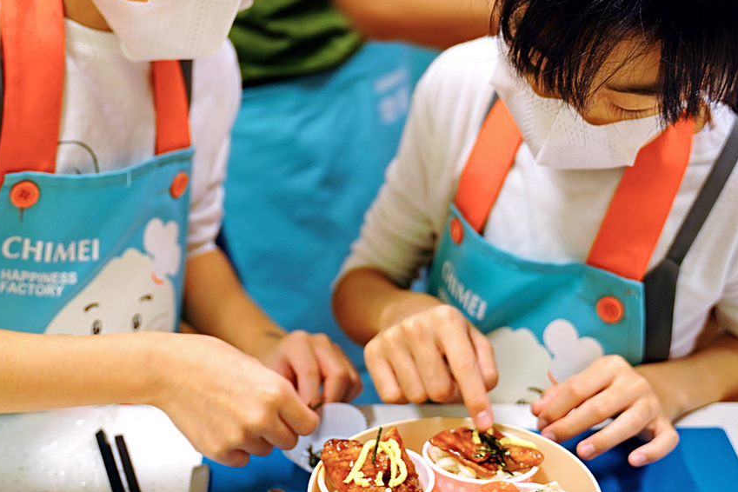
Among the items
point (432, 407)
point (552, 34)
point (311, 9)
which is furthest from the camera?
point (311, 9)

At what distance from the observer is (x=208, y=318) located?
123cm

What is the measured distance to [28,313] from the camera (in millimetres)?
1033

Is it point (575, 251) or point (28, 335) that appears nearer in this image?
point (28, 335)

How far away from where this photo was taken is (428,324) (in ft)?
3.12

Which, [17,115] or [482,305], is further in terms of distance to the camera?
[482,305]

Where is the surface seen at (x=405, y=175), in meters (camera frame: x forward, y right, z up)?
(1.23, 0.05, 0.09)

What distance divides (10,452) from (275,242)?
26.1 inches

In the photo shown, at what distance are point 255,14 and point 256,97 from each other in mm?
132

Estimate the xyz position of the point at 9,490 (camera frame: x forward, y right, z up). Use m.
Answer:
(0.86, -0.34, -0.23)

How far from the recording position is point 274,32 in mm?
1382

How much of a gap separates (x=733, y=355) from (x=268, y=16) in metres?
0.79

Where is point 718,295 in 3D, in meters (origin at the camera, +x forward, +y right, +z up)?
(1.10, 0.40, -0.06)

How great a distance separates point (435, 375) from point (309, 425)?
15 cm

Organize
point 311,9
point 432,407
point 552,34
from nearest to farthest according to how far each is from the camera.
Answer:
1. point 552,34
2. point 432,407
3. point 311,9

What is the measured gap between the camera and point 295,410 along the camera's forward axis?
2.79 ft

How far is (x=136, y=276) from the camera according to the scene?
43.4 inches

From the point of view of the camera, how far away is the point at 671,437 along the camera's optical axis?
93 cm

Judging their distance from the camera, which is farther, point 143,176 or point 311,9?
point 311,9

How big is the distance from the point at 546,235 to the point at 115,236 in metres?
0.50

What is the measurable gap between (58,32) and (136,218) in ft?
0.76

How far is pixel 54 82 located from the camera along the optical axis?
956mm

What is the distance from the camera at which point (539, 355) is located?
1.11m
